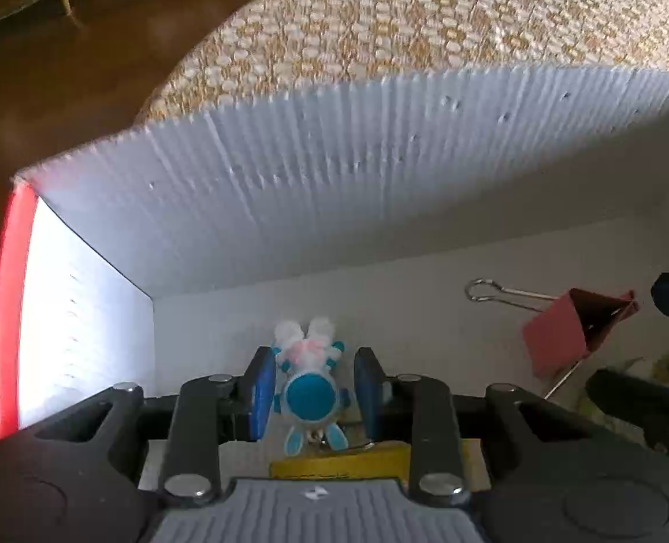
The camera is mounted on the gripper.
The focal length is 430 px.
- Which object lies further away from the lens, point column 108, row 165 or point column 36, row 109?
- Point column 36, row 109
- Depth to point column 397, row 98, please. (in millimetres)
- Approximately 109 millimetres
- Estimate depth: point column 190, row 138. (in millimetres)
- Approximately 110 millimetres
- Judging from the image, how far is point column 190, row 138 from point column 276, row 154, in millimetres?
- Approximately 26 millimetres
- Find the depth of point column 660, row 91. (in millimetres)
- Approximately 112 millimetres
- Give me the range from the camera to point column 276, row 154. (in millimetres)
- Approximately 122 millimetres
